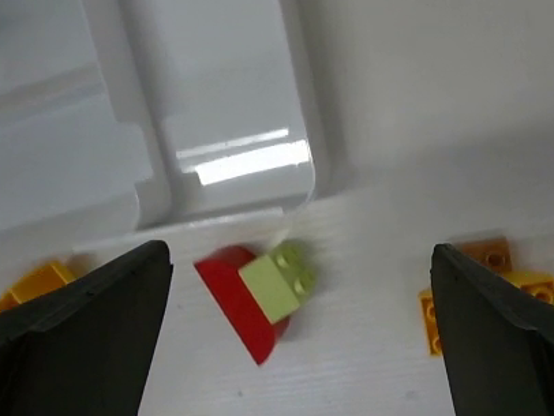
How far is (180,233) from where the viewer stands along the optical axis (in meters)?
0.314

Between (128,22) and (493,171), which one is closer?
(493,171)

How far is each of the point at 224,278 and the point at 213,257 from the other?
0.015 m

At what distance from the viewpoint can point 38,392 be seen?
0.284 ft

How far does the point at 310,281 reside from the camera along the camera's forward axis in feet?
0.940

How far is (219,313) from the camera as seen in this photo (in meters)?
0.316

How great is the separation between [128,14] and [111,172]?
0.294 ft

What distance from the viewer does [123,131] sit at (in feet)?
1.018

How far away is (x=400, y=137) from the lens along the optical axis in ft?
0.892

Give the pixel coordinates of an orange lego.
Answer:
(534,284)

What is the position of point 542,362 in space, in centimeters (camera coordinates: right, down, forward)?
(3.7, 2.2, 7.3)

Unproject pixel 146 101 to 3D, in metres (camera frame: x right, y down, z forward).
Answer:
(-0.073, -0.060, 0.304)

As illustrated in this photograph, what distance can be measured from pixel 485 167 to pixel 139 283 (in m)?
0.195

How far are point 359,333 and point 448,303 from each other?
174 mm

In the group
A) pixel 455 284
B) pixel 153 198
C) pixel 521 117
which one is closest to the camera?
pixel 455 284

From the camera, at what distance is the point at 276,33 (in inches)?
11.02

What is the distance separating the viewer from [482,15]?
25.2cm

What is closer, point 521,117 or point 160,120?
point 521,117
